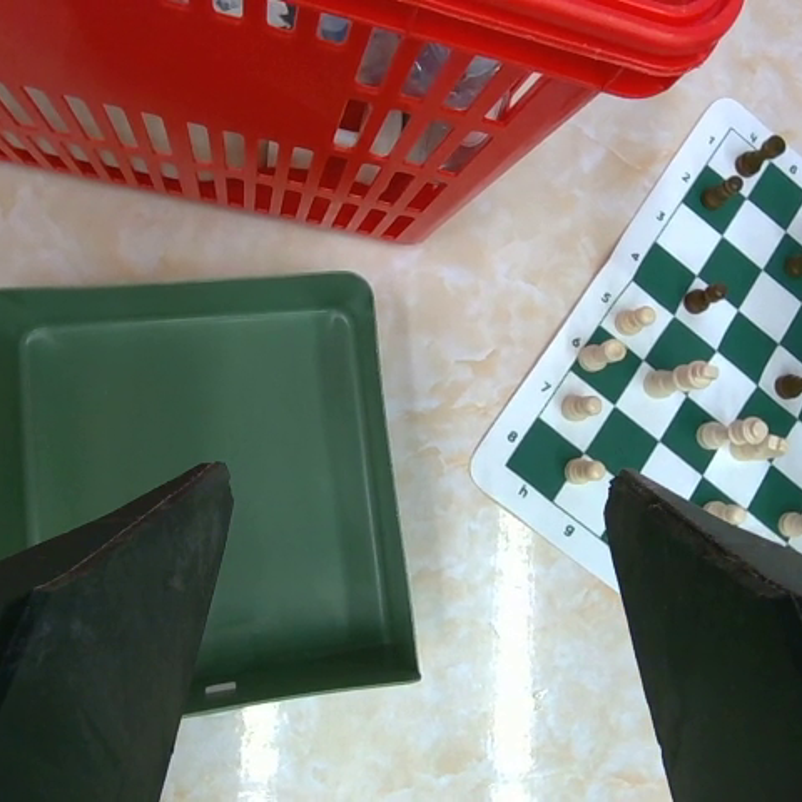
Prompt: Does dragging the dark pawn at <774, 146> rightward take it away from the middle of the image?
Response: yes

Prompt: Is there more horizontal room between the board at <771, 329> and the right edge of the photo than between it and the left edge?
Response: no

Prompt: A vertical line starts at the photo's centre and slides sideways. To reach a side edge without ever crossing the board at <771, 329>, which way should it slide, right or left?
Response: left

